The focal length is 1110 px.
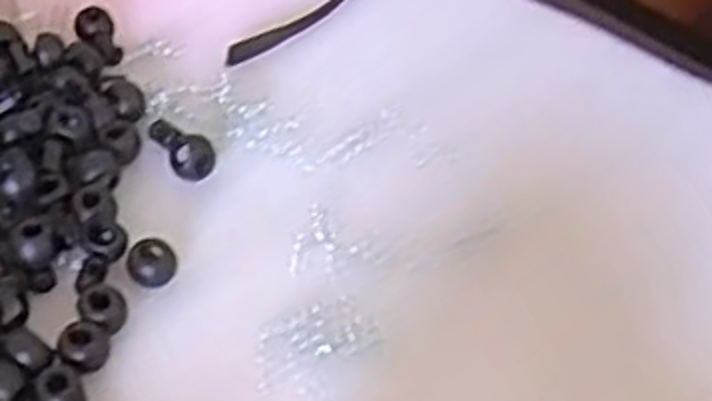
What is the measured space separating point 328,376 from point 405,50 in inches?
6.29

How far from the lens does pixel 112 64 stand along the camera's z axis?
1.513 feet

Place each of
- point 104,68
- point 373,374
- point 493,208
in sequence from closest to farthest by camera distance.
1. point 373,374
2. point 493,208
3. point 104,68

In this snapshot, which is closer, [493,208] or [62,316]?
[62,316]

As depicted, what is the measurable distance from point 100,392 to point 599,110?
0.718ft

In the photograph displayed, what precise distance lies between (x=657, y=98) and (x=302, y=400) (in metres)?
0.188

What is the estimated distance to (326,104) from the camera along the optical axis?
0.447 meters

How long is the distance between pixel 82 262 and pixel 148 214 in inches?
1.34

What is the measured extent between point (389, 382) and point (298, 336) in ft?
0.113

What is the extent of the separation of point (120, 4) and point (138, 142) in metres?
0.086

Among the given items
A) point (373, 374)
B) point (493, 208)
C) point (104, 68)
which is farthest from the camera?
point (104, 68)

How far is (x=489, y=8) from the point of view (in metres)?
0.480

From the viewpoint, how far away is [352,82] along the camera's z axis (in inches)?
17.89

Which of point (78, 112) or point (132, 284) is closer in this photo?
point (132, 284)

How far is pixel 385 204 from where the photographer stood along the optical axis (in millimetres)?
412

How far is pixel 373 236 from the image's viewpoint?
0.400 meters

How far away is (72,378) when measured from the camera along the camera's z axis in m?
0.352

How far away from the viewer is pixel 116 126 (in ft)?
1.403

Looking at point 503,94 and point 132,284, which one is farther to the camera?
point 503,94

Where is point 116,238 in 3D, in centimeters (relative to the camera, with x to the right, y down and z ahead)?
(-8.6, 1.3, 39.1)

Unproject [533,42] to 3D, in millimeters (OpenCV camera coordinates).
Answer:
(71, -64, 464)

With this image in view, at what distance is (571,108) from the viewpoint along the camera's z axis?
442 millimetres

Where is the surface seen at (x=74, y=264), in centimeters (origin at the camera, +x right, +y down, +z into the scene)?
(-10.0, 2.3, 38.7)
